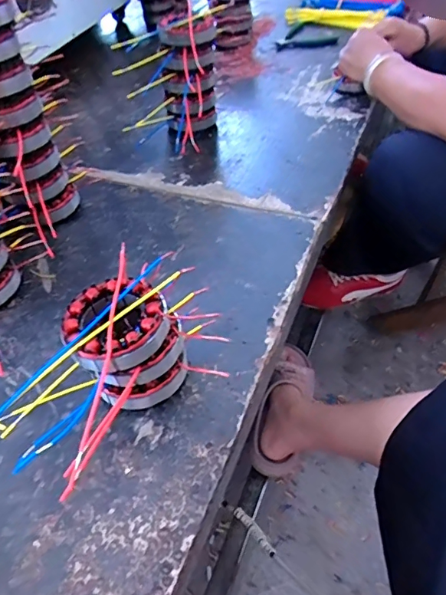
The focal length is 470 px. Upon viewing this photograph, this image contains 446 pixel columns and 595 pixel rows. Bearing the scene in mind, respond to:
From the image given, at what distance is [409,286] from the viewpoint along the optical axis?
3.899ft

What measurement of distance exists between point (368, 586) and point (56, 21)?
1.209 m

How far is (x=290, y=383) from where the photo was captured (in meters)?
0.804

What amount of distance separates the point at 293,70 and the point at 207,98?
287 mm

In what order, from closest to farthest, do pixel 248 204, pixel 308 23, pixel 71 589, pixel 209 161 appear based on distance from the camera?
1. pixel 71 589
2. pixel 248 204
3. pixel 209 161
4. pixel 308 23

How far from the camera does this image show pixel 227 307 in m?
0.506

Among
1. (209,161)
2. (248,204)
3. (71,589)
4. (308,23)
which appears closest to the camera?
(71,589)

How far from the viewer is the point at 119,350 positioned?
36.0cm

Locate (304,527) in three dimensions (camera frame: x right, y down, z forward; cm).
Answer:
(15.0, 42.1, 85.9)

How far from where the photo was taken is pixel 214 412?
0.421 meters

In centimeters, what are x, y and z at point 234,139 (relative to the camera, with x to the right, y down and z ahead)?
(2.0, -26.5, 78.5)

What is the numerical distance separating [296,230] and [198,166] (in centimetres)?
21.0

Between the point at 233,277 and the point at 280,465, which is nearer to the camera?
the point at 233,277

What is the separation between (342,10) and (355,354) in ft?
2.678

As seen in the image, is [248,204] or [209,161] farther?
[209,161]

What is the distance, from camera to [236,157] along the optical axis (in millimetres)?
737

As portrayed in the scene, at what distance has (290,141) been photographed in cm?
74.5

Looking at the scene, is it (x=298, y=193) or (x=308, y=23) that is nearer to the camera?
(x=298, y=193)

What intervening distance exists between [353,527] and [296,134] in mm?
698

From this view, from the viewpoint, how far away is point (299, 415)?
73.1 cm

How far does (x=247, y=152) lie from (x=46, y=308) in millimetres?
397

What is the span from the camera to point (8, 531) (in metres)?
0.362

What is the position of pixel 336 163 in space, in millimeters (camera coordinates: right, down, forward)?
(168, -197, 691)
